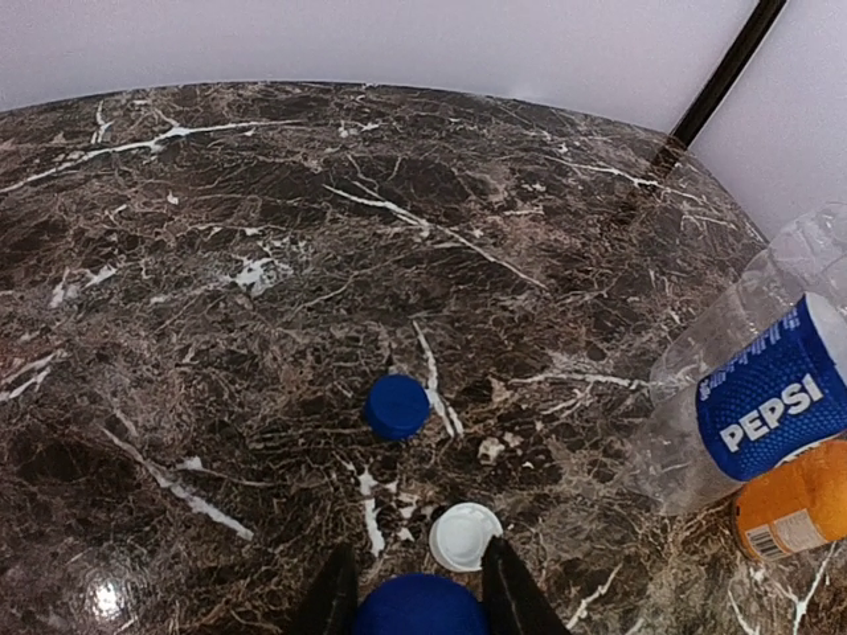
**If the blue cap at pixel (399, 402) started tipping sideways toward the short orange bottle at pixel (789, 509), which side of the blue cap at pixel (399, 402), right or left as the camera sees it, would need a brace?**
Right.

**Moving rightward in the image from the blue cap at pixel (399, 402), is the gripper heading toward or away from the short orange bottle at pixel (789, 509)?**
Toward.

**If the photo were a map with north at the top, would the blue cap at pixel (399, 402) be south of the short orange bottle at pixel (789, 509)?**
No.

